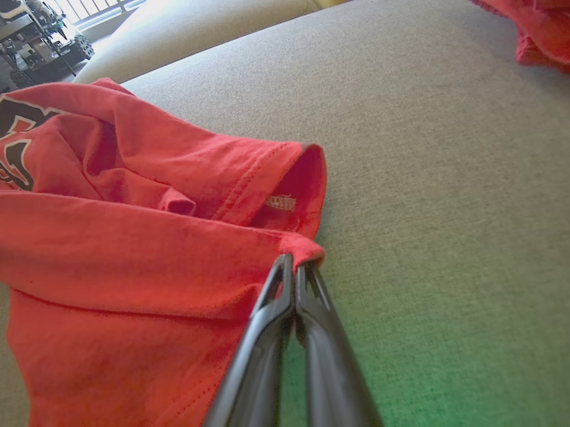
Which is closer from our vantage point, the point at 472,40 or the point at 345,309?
the point at 345,309

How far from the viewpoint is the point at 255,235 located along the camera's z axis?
119 mm

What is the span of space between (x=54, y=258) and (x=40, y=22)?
3168mm

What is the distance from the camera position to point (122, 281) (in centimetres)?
12.5

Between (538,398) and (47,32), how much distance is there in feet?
11.086

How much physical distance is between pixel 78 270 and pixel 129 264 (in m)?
0.026

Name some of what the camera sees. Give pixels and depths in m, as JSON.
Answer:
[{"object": "hem label", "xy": [281, 203], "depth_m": 0.138}]

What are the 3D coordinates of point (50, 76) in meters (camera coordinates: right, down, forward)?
(-1.910, -1.121, 2.443)

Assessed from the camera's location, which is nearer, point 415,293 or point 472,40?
point 415,293

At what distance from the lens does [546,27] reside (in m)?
0.142

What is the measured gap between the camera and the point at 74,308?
126 mm

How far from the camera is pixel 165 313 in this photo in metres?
0.115

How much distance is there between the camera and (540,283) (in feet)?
0.323

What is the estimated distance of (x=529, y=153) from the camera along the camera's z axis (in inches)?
5.08

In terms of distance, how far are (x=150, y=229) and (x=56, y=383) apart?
7.1 cm

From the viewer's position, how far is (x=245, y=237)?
0.119 meters

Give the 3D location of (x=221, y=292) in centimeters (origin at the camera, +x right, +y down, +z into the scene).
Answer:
(-2.5, 3.2, 11.5)

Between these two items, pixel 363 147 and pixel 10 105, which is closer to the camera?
pixel 363 147
